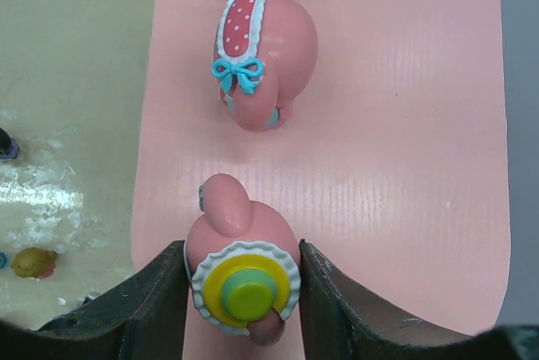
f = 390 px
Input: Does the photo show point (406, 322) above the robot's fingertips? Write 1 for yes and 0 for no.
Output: 0.
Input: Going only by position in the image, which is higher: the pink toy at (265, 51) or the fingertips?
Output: The pink toy at (265, 51) is higher in the image.
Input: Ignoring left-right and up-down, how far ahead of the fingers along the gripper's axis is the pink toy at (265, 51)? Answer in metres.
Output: 0.039 metres ahead.
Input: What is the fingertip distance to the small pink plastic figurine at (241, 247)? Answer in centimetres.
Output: Around 3.2 centimetres, I'd say.
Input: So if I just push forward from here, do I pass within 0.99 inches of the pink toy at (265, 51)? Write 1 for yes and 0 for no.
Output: 0
